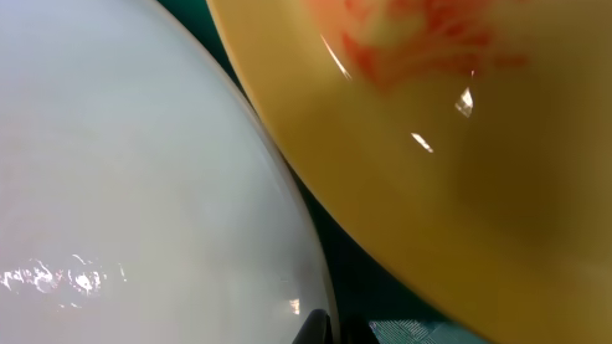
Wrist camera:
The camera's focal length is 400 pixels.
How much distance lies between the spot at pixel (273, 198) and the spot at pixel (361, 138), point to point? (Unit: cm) 2.6 centimetres.
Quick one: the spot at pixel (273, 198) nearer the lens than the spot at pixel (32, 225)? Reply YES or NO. YES.
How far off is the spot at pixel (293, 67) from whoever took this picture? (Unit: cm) 8.8 centimetres.
